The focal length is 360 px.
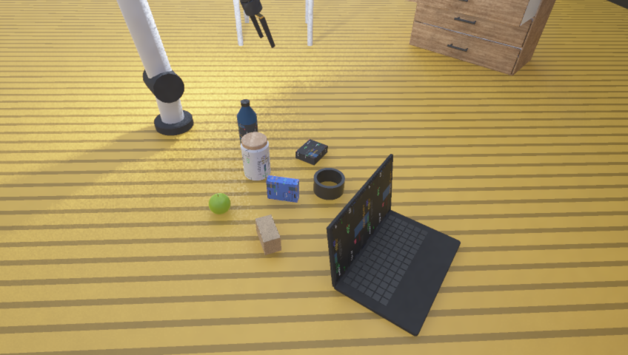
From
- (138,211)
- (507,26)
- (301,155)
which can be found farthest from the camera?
(507,26)

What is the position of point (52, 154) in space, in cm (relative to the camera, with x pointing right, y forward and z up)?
(-87.4, 122.0, 7.6)

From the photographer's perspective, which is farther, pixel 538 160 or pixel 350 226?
pixel 538 160

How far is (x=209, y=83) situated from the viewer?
1.64 meters

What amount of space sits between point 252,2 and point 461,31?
1112 millimetres

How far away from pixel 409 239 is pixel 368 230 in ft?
0.39

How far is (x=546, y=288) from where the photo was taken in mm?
870

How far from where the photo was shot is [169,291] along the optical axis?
842 millimetres

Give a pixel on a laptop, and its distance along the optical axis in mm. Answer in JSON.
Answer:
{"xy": [387, 255], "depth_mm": 918}

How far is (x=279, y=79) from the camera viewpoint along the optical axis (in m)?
1.69

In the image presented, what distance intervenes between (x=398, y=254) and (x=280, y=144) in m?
0.59

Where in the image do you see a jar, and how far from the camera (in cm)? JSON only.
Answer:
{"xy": [255, 156], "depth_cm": 107.4}

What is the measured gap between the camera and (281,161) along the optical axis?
121.9 centimetres

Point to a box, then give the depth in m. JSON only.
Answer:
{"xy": [312, 151], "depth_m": 1.215}

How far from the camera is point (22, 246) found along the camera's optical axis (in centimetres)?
92.9

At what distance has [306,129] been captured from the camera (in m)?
1.37

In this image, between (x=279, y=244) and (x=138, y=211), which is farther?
(x=138, y=211)

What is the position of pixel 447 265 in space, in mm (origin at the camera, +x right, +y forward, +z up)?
(330, 898, -218)

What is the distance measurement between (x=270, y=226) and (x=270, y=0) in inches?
88.94

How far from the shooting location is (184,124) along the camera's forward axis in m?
1.32
